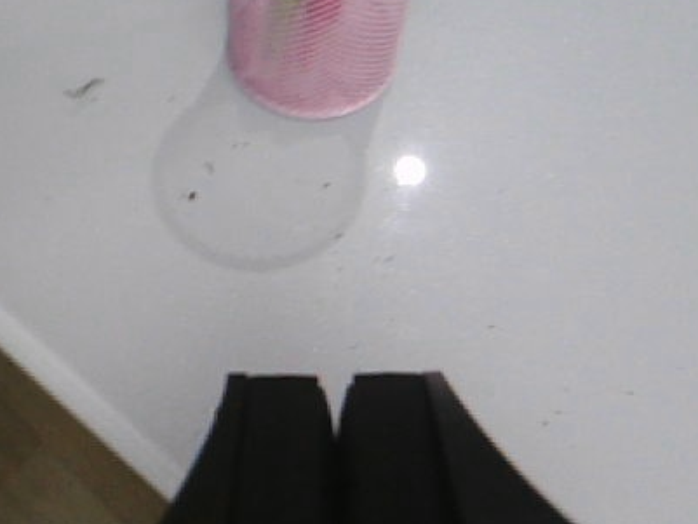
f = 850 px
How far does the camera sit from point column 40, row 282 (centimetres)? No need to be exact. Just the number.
34
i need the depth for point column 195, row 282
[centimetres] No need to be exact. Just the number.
35
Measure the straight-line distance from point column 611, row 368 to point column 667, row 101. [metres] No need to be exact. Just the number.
0.14
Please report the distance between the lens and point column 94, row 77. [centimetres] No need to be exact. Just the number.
39
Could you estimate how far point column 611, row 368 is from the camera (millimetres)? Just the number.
347
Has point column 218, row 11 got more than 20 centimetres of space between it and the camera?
Yes.
